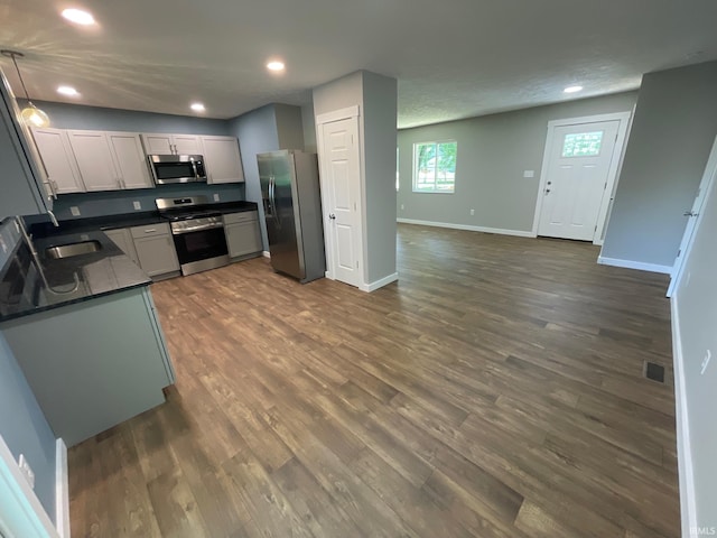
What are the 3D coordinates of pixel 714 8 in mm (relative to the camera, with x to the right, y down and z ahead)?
(2374, -1739, 1895)

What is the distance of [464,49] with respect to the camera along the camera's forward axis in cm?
249

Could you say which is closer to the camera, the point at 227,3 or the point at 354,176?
the point at 227,3

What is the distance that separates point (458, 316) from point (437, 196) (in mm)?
4856

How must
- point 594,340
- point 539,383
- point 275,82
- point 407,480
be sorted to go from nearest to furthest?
point 407,480 < point 539,383 < point 594,340 < point 275,82

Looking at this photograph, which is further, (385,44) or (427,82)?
(427,82)

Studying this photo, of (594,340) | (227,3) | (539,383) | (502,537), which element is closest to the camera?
(502,537)

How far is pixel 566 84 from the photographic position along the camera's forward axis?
12.4 feet

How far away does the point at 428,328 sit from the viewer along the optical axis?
278 centimetres

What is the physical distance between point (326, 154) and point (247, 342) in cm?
243

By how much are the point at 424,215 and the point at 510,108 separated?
2980 millimetres

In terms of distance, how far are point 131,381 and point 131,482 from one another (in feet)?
1.91

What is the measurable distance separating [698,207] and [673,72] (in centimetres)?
162

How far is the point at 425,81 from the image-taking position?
336cm

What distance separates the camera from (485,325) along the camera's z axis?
9.18 ft

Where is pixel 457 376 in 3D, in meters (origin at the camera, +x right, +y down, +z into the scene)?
(0.75, 0.81, 2.15)

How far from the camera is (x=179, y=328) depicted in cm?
294

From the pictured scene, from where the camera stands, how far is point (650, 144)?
3.58m

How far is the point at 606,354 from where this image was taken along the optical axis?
7.58 ft

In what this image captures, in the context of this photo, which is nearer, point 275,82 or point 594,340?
point 594,340

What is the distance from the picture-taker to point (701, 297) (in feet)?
6.59

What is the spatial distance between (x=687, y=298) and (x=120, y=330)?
432 cm

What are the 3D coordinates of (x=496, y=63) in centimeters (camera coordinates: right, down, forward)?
(139, -207, 286)
